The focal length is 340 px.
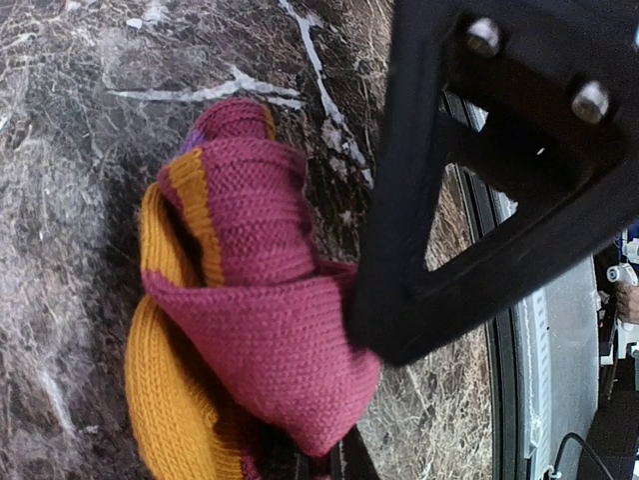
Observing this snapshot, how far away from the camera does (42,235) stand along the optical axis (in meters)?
0.069

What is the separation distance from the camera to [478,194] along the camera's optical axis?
20.5 centimetres

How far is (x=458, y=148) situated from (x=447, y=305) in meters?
0.082

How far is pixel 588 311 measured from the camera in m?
0.405

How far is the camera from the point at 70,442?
0.062 m

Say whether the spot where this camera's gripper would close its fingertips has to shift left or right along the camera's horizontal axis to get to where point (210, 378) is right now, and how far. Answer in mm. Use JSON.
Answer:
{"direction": "left", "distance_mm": 25}

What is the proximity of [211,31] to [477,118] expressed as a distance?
203 mm

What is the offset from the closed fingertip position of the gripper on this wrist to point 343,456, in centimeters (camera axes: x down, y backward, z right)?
(-0.7, 2.7, 0.5)

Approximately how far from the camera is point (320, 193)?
125 mm

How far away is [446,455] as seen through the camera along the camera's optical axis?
0.146 meters

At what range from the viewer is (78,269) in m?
0.074

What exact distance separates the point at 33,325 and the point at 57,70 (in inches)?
2.87

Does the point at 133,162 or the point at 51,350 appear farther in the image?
the point at 133,162

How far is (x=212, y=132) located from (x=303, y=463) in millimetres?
78

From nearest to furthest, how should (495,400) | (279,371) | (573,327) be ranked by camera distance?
(279,371) → (495,400) → (573,327)

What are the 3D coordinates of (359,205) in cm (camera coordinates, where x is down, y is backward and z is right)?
(-1.4, -13.6, 1.9)

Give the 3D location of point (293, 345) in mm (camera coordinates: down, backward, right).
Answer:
(19, -62, -3)

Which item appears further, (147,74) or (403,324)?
(147,74)

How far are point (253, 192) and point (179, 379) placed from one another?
0.040 m

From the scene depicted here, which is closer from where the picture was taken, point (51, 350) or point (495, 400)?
point (51, 350)

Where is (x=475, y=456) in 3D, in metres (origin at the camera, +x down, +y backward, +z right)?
(0.130, -0.163, 0.100)

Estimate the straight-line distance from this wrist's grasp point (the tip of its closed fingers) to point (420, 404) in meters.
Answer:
0.070

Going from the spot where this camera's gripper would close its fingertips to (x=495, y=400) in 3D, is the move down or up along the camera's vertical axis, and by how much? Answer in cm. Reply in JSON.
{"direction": "down", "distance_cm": 4.9}

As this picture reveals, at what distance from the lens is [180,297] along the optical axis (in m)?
0.060

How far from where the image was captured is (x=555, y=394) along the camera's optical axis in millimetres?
258

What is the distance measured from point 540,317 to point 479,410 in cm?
12.6

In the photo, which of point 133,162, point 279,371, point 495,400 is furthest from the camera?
point 495,400
